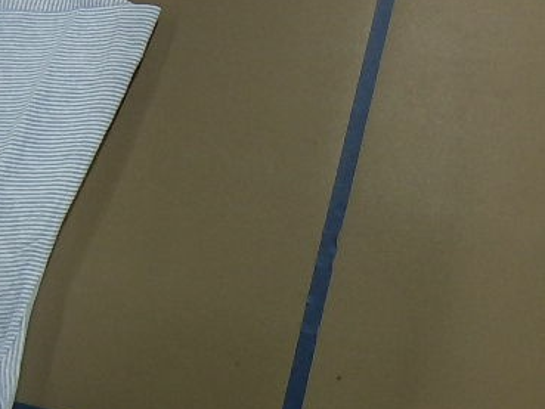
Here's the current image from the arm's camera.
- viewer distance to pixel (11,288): 37 centimeters
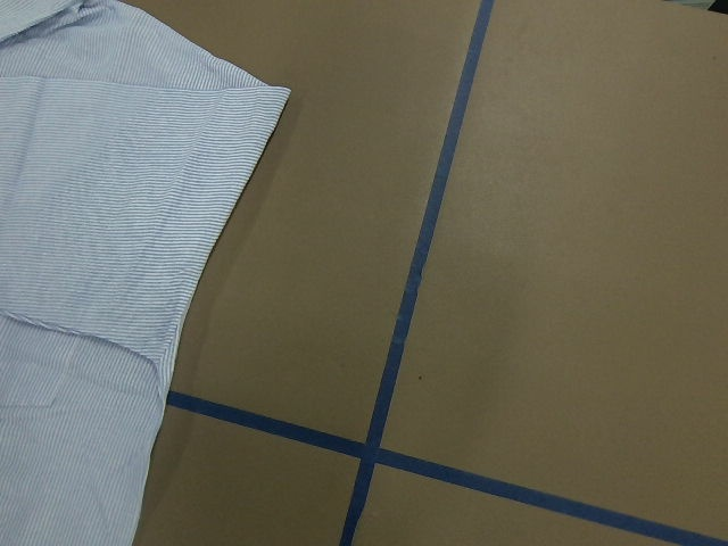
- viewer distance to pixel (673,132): 40 centimeters
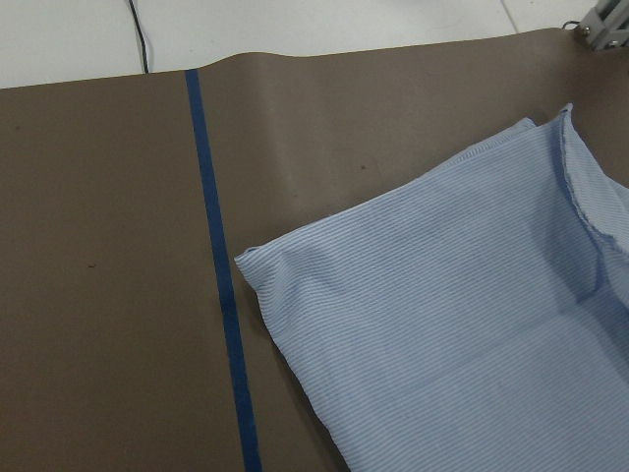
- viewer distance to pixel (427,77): 41 centimeters
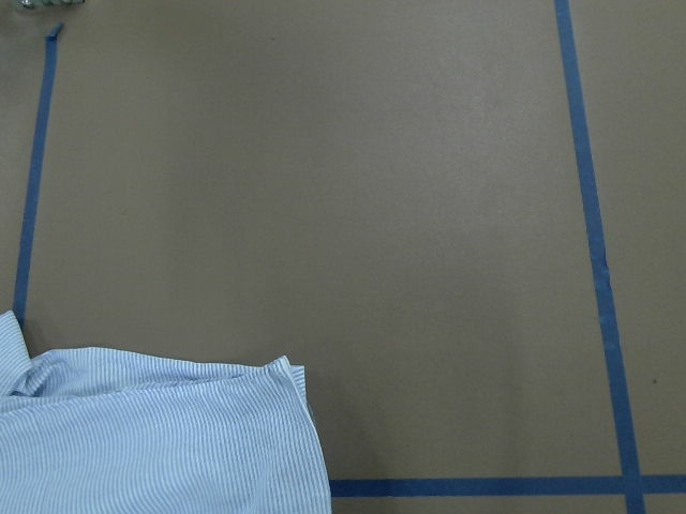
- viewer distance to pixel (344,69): 37 centimeters
